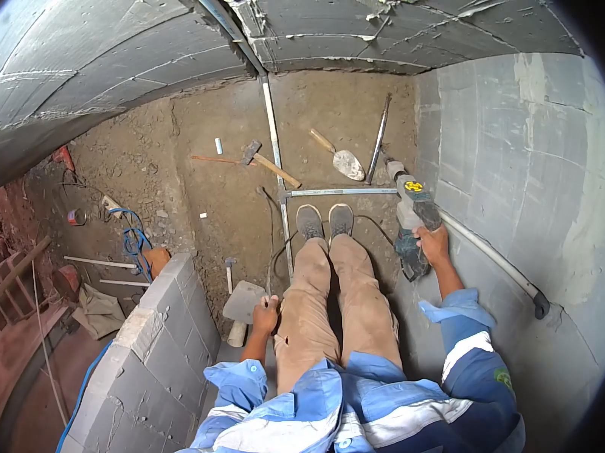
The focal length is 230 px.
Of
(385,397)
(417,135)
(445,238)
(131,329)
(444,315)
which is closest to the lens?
(385,397)

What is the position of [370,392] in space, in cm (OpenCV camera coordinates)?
(10.5, 23.7, 26.1)

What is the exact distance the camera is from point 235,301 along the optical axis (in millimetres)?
1189

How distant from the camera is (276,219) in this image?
1.07m

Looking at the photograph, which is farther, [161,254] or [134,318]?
[161,254]

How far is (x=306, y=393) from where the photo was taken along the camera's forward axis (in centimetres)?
27.0

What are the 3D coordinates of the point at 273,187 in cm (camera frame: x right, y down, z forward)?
(-12.6, -17.3, 101.0)

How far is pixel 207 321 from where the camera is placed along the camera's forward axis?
44.92 inches

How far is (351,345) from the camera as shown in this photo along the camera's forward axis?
58.0 centimetres

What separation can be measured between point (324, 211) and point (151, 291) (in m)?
0.84

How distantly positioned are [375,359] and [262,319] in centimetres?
31.7

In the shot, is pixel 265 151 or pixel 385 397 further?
pixel 265 151

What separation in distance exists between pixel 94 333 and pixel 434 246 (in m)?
1.98

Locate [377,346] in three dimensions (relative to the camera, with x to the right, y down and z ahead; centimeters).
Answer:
(20.4, 31.4, 53.1)

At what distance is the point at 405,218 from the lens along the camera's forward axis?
60.6 cm

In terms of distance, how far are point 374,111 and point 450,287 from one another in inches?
29.21

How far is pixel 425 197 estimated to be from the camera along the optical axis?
1.855ft

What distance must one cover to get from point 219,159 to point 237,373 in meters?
0.84

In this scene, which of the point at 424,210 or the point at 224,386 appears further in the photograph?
the point at 424,210

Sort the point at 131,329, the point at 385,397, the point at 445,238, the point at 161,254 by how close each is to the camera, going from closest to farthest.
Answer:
the point at 385,397
the point at 445,238
the point at 131,329
the point at 161,254

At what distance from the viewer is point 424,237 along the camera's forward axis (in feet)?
1.66

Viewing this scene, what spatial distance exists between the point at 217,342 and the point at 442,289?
1.32 m

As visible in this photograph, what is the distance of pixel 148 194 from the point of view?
2.918ft
